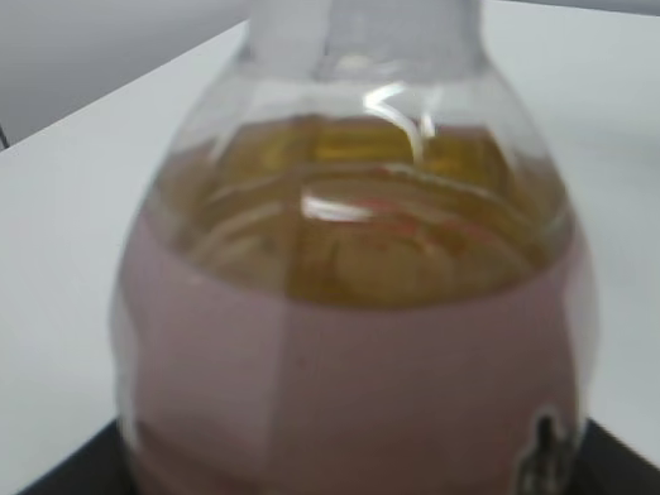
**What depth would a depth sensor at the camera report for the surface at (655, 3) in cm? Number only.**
57.8

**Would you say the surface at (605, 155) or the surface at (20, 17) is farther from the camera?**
surface at (20, 17)

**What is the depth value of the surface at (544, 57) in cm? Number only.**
50.0

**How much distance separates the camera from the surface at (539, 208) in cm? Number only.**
35.6

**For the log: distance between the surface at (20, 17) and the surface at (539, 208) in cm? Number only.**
42.9

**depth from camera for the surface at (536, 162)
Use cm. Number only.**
38.7

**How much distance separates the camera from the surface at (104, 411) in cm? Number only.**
27.0

